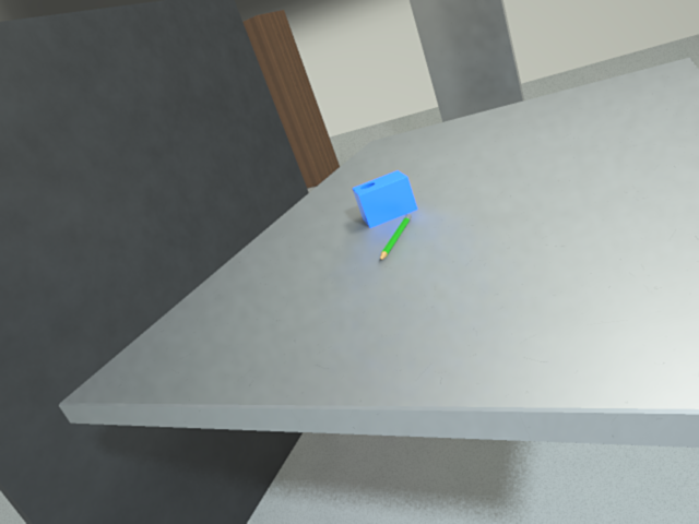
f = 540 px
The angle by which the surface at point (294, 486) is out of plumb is 90°.
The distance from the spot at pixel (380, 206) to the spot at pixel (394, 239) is 10 cm.
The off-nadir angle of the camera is 69°.
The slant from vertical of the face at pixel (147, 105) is 0°.
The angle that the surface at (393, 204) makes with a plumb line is 0°.
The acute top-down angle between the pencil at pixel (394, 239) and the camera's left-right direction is 68°.
